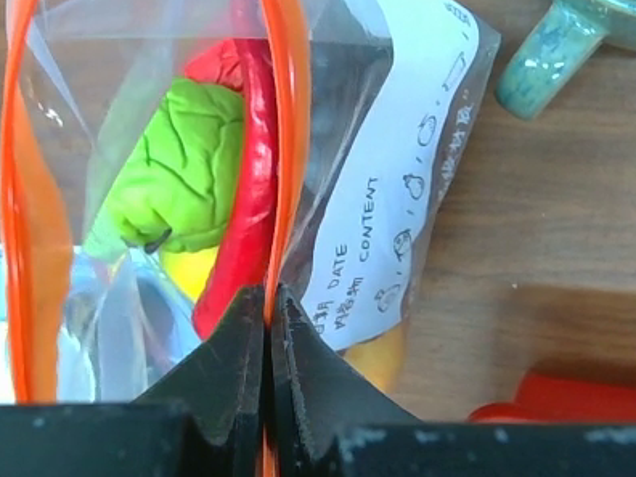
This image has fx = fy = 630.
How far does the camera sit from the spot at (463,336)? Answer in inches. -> around 13.0 inches
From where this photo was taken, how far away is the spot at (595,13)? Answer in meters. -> around 0.204 meters
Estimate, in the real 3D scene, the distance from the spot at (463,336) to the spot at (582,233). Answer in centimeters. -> around 7.8 centimeters
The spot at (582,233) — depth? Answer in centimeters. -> around 29.5 centimeters
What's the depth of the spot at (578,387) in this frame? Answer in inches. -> around 11.9 inches
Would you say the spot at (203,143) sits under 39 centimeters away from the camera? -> yes
